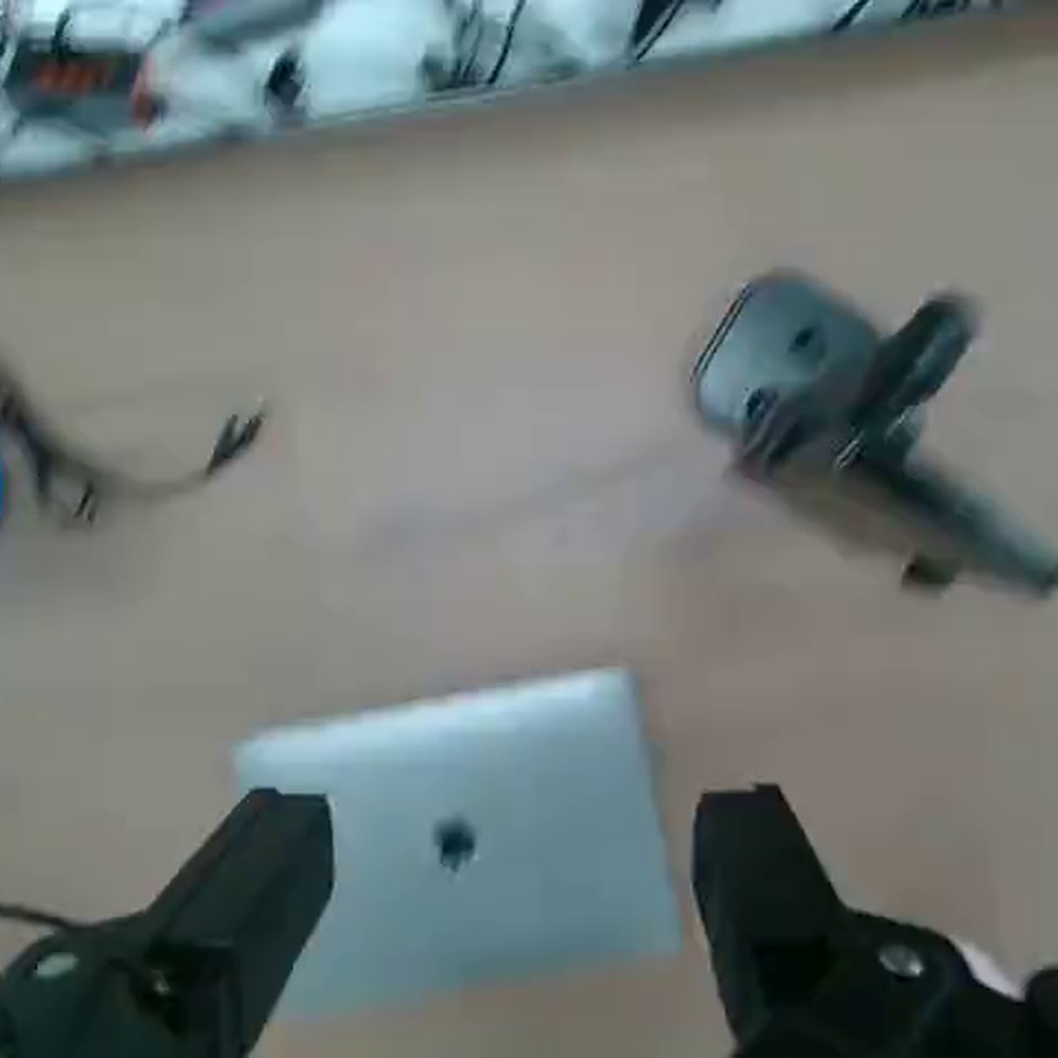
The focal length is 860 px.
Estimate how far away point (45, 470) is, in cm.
63.8
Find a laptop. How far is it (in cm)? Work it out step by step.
Position in the image: (494, 816)
Edge pixels: (430, 699), (483, 981)
Apparent size = √((483 − 430)² + (981 − 699)²) = 287 px
True size ≈ 21.6 cm
Distance = focal length × true size / apparent size = 860 × 21.6 / 287 = 64.7 cm
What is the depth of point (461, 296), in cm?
63.2
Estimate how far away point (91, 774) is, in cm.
64.1
